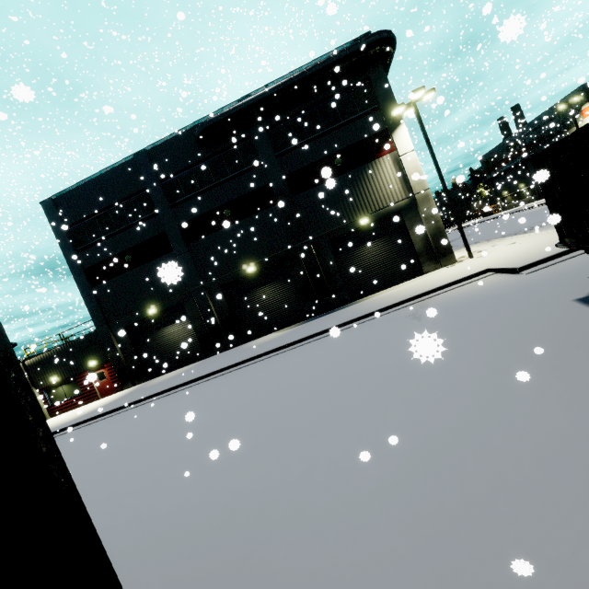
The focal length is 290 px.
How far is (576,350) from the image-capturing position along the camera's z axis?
525cm

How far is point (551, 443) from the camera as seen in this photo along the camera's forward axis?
3.61m

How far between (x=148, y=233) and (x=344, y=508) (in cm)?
2136

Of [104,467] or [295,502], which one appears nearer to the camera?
[295,502]

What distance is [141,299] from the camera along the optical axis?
21328mm

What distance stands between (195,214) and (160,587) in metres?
19.5

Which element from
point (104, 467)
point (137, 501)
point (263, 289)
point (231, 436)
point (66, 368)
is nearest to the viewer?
point (137, 501)

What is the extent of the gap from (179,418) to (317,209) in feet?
47.2

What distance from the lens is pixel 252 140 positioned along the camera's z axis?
1939 centimetres

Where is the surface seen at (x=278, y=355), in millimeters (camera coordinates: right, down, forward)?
(-773, 2939, 14141)

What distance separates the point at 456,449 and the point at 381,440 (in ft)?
3.94

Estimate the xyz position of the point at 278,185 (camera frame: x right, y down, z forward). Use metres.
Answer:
(-1.05, -7.11, 19.20)

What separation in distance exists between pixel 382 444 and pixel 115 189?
23415mm

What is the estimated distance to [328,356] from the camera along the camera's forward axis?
10789 millimetres

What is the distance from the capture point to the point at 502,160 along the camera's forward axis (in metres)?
50.0

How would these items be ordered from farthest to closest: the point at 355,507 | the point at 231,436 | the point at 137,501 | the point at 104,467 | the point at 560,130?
the point at 560,130
the point at 104,467
the point at 231,436
the point at 137,501
the point at 355,507

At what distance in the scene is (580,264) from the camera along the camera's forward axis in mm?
9656

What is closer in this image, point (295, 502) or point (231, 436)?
point (295, 502)

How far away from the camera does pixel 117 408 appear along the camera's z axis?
16156 millimetres

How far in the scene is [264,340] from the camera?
60.1 feet

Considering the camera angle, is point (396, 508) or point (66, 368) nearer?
point (396, 508)

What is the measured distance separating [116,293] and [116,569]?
66.7ft

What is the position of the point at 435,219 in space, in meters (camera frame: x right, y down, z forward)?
(8.78, -4.66, 18.30)
